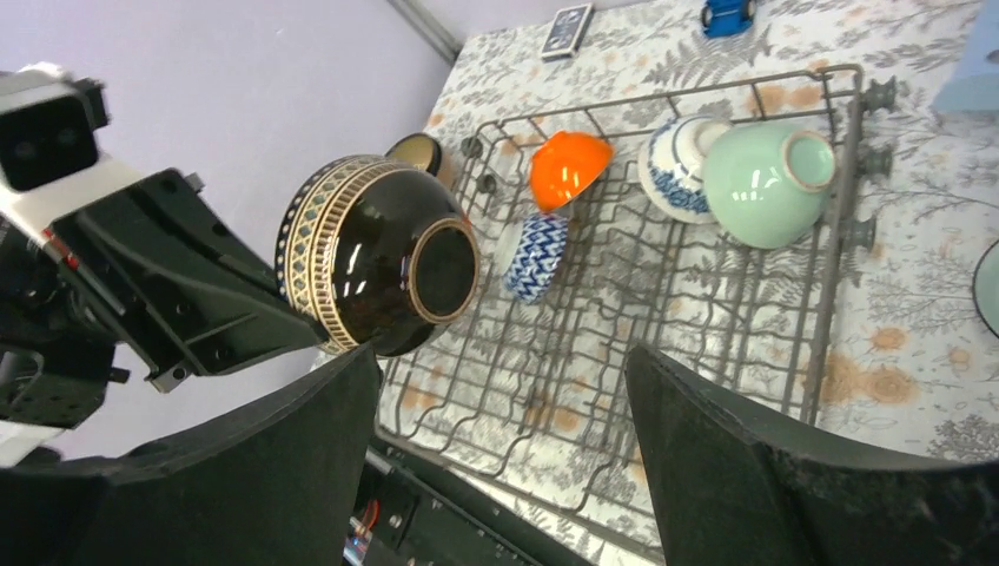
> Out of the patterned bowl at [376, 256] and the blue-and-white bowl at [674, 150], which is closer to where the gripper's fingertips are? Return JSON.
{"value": "patterned bowl"}
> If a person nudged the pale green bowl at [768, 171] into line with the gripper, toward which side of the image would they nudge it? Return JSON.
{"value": "left"}
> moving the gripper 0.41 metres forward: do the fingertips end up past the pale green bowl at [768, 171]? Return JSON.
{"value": true}
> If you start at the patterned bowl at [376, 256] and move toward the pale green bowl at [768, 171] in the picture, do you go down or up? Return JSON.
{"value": "up"}
